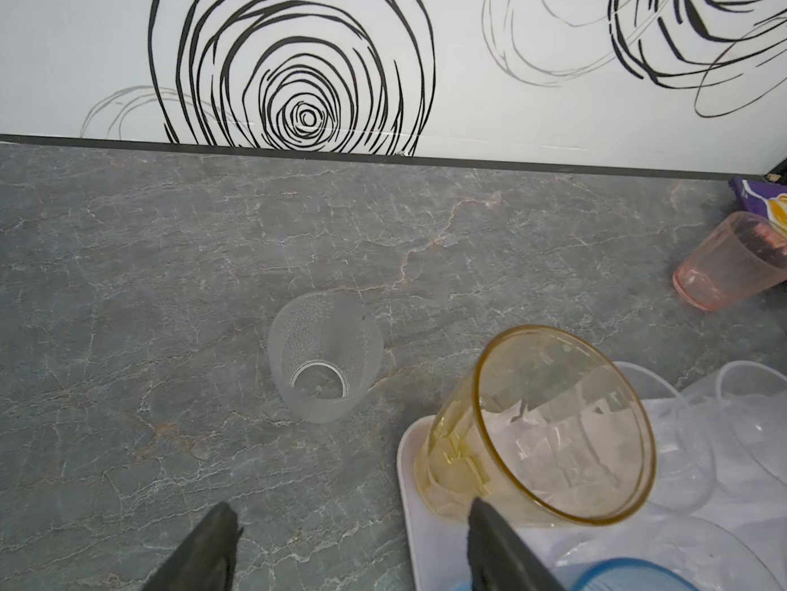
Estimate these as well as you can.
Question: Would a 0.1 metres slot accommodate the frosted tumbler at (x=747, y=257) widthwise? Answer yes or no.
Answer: Yes.

